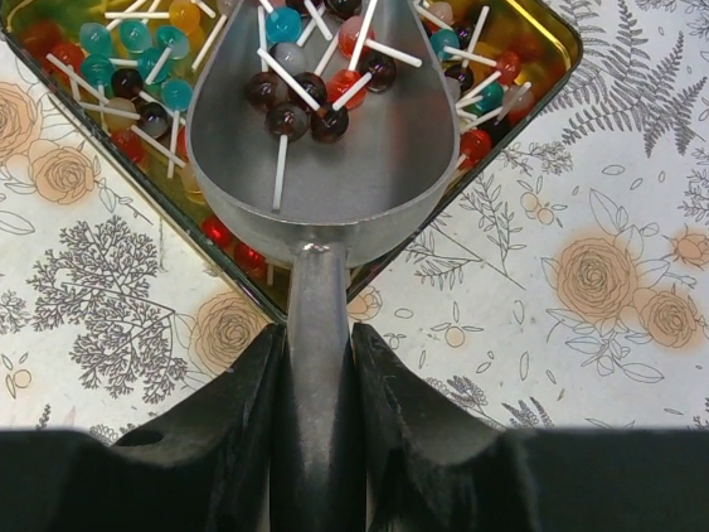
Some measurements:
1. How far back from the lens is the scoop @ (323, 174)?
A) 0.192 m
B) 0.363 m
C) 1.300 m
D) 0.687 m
A
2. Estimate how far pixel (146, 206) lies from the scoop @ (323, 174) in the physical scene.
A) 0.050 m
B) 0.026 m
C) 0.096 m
C
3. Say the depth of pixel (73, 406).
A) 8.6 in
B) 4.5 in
A
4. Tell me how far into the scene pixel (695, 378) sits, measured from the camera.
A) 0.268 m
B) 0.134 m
A
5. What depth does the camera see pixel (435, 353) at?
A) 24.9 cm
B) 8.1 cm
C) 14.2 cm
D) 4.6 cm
A
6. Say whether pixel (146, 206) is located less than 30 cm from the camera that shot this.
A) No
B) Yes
B
